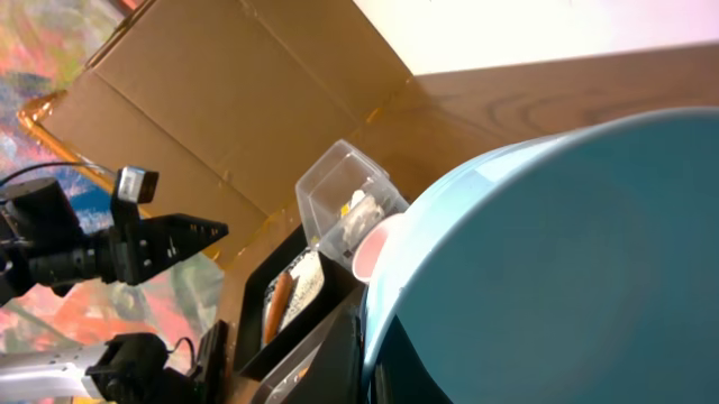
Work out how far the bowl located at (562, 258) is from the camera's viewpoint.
approx. 120 millimeters

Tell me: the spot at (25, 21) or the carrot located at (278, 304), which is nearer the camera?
the carrot located at (278, 304)

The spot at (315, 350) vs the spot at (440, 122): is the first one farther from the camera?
nope

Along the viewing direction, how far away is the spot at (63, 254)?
approx. 410 millimeters

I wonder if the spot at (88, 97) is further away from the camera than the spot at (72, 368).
yep

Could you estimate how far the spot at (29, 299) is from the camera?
approx. 1016 millimeters

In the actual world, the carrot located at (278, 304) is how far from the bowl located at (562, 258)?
approx. 535 millimeters

